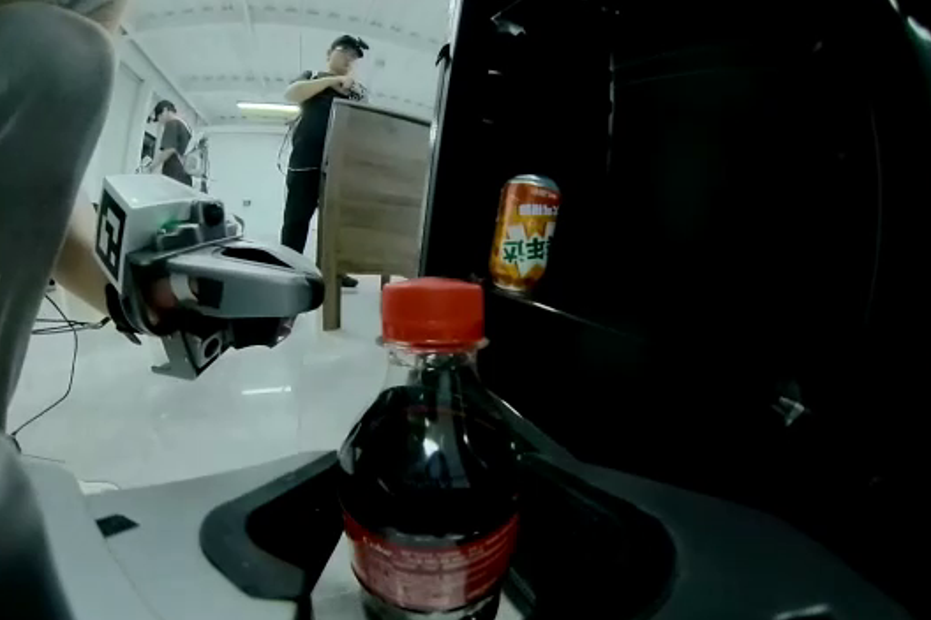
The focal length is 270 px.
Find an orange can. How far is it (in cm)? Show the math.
Pixel: (524, 236)
Edges: (496, 229), (550, 239)
Size in pixels = sqrt((550 - 496)**2 + (239 - 229)**2) = 55 px
Physical size ~ 5.7 cm
Distance from the camera = focal length * physical size / size in pixels = 270 * 5.7 / 55 = 28.0 cm
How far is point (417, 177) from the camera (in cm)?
95.5
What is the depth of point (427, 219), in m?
0.300
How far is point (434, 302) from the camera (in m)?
0.093
